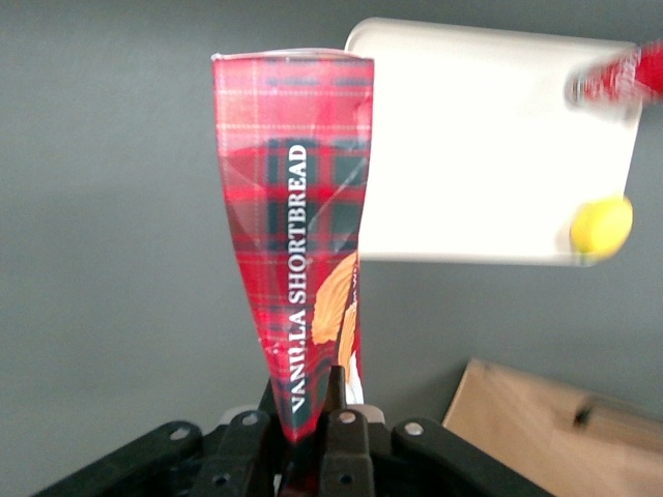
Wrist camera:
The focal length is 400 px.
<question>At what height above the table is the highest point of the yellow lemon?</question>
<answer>4.5 cm</answer>
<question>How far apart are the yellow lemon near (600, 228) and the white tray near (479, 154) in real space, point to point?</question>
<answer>17.7 cm</answer>
